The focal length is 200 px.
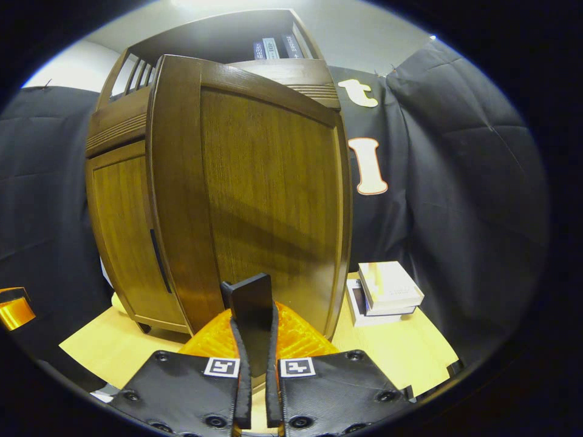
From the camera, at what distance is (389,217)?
2.584ft

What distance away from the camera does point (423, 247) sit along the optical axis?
2.554 feet

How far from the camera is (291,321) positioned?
0.11m

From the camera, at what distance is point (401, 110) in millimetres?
708

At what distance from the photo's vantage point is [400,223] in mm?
796

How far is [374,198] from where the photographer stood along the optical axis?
2.511 ft

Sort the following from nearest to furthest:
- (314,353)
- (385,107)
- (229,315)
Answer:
(314,353) < (229,315) < (385,107)

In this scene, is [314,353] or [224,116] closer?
[314,353]

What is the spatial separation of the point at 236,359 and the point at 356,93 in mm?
996

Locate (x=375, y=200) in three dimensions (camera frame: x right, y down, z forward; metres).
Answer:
(0.358, -0.086, 0.767)

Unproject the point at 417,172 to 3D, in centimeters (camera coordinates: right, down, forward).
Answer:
(59.4, -24.1, 74.2)

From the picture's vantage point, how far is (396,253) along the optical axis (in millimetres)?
824

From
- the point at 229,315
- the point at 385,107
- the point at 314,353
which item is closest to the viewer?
the point at 314,353

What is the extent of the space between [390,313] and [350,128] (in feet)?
2.45

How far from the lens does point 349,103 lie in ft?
2.24

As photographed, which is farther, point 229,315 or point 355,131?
point 355,131

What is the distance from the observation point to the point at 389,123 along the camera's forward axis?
2.334ft

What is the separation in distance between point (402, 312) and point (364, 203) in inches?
19.91

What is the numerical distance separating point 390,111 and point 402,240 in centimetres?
68.9

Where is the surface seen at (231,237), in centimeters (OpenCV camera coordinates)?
(-4.4, 1.5, 13.7)

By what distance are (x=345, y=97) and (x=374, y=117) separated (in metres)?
0.16

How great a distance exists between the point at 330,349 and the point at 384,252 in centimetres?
85.1

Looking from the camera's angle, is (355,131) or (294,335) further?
(355,131)
